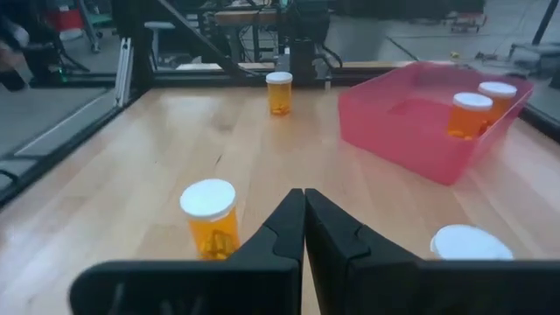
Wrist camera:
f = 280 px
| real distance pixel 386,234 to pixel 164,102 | 499 mm. |
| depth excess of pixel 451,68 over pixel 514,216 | 206 mm. |
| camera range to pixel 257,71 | 673 mm. |
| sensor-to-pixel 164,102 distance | 585 mm. |
